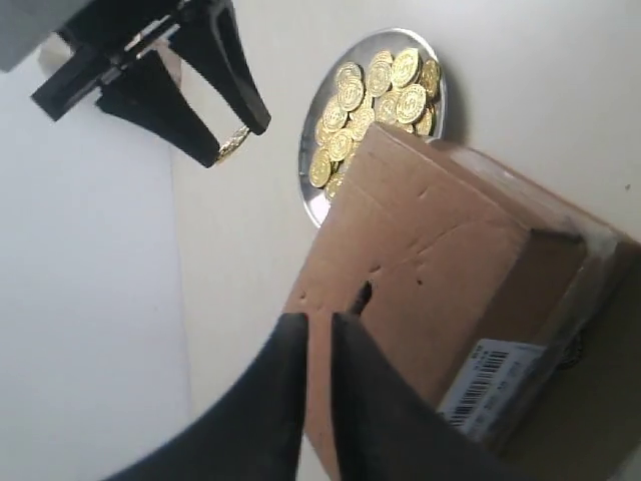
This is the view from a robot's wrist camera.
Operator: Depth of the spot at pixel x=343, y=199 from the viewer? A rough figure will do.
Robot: 316 mm.
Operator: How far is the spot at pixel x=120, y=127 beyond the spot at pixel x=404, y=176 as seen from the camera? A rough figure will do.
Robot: 591 mm.
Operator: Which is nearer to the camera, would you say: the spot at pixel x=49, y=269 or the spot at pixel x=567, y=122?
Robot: The spot at pixel x=567, y=122.
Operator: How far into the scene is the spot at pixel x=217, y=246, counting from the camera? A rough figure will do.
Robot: 693 mm.
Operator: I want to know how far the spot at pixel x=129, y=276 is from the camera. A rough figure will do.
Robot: 743 mm.
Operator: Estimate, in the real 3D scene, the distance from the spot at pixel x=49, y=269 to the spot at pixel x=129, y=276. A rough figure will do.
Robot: 107 mm.
